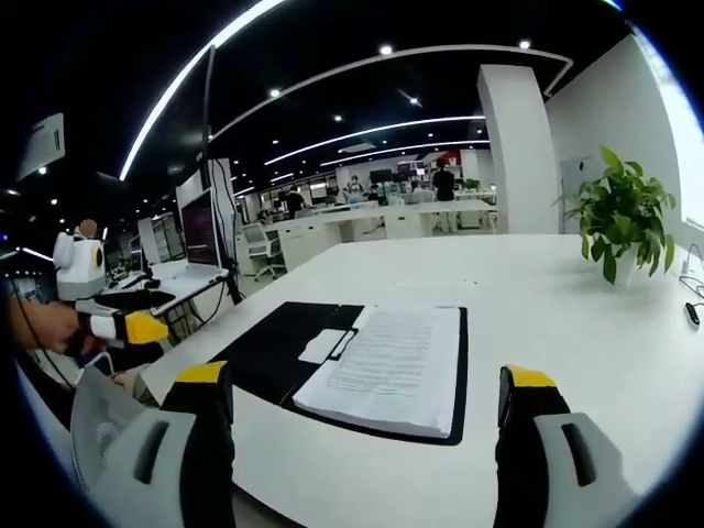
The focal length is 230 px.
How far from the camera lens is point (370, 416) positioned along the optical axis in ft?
0.794

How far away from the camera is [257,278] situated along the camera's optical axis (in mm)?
3363

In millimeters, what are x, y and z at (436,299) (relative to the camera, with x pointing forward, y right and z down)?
(523, 175, 69)

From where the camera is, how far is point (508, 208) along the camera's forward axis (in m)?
2.241

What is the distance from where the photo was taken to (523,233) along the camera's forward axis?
226.6cm

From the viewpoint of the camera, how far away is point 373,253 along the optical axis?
100.6 cm

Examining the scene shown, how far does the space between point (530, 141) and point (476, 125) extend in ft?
12.924

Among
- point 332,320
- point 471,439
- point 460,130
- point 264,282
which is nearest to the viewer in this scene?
point 471,439

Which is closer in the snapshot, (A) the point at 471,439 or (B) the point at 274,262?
(A) the point at 471,439

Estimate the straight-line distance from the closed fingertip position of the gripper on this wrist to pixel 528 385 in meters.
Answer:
0.087

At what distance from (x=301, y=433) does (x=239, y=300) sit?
671 millimetres

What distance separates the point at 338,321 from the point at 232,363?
250mm

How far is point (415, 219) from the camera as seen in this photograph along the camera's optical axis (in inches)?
94.36

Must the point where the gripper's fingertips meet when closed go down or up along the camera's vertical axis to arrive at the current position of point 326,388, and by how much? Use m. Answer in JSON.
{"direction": "down", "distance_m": 0.109}

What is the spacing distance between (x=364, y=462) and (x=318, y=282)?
62.6 centimetres

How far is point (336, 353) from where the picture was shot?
0.385 metres

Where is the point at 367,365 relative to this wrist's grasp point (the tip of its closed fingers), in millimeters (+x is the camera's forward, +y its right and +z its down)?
(213, 6, 86)

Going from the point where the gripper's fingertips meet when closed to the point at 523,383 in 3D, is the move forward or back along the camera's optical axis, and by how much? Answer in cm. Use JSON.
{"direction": "back", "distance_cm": 5.5}

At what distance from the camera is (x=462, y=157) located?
214.82 inches

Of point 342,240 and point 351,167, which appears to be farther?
point 351,167

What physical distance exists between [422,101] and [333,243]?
3411 mm

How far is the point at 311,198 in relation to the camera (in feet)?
18.863

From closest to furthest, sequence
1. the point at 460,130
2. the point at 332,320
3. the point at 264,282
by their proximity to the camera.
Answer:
1. the point at 332,320
2. the point at 264,282
3. the point at 460,130

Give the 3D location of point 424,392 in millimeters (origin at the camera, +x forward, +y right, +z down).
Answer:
(265, 81, 158)

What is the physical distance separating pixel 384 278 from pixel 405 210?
2.035 meters

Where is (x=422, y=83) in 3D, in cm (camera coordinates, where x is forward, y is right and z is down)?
(290.6, 104.9, -319.0)

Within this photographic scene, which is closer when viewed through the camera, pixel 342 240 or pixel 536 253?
pixel 536 253
